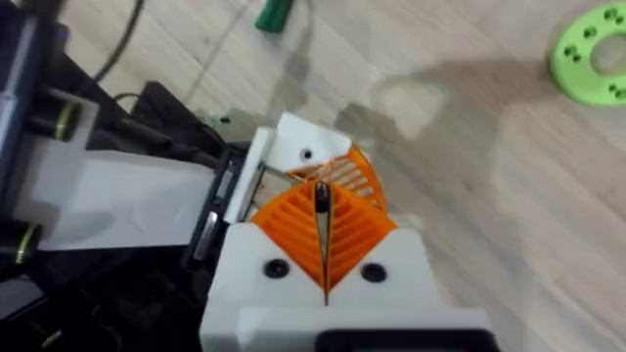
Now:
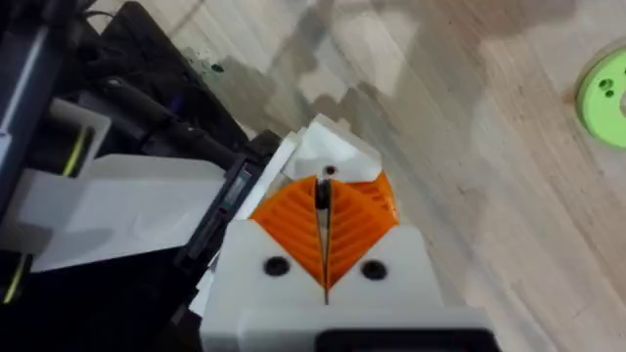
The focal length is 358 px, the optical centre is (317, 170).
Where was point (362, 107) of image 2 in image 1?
[355, 126]
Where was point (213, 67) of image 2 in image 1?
[221, 120]
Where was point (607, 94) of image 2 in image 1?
[575, 59]
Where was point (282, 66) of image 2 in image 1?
[279, 106]
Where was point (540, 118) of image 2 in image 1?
[522, 99]
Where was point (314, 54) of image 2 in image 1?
[303, 89]
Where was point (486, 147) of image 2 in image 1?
[480, 137]
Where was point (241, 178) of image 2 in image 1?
[228, 172]
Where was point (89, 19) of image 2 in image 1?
[119, 101]
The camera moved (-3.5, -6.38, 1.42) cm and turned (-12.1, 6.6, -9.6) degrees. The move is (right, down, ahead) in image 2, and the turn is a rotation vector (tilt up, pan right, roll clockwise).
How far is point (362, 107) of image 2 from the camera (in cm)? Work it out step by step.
In image 1: (355, 126)
Lens distortion: small
With the camera's turn undone = (355, 126) rotated by (12.1, -6.6, 9.6) degrees = (328, 51)
Disparity in y = 51 - 107 = -56 px
Pixels from centre = 51 - 170 = -119 px
Depth = (focal length * move down - pixels from centre * move ahead) / disparity = (358 * (-6.38) - (-119) * 1.42) / (-56) = (-2284.04 - (-168.98)) / (-56) = -2115.06 / (-56) = 37.8 cm
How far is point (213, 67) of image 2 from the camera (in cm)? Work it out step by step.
In image 1: (221, 120)
Lens distortion: small
With the camera's turn undone = (221, 120) rotated by (12.1, -6.6, 9.6) degrees = (185, 15)
Disparity in y = 15 - 67 = -52 px
Pixels from centre = 15 - 170 = -155 px
Depth = (focal length * move down - pixels from centre * move ahead) / disparity = (358 * (-6.38) - (-155) * 1.42) / (-52) = (-2284.04 - (-220.1)) / (-52) = -2063.94 / (-52) = 39.7 cm
